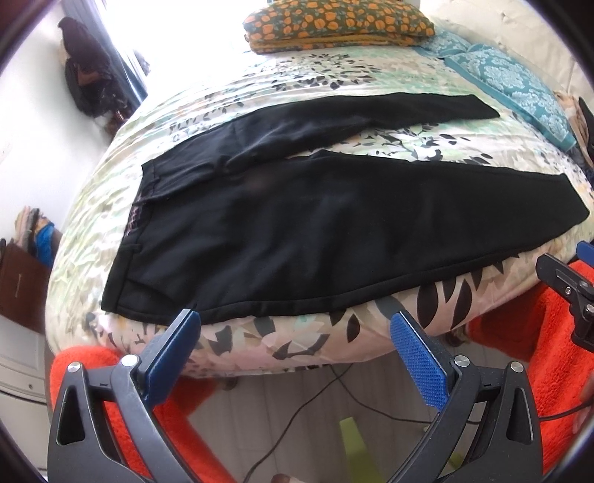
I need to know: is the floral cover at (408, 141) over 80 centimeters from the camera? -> No
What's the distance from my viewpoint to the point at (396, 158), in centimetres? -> 31.2
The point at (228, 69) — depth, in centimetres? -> 75.1
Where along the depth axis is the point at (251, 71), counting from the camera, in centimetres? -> 66.8
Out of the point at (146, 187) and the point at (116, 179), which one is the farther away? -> point at (116, 179)
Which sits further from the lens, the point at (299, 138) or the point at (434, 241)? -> point at (299, 138)
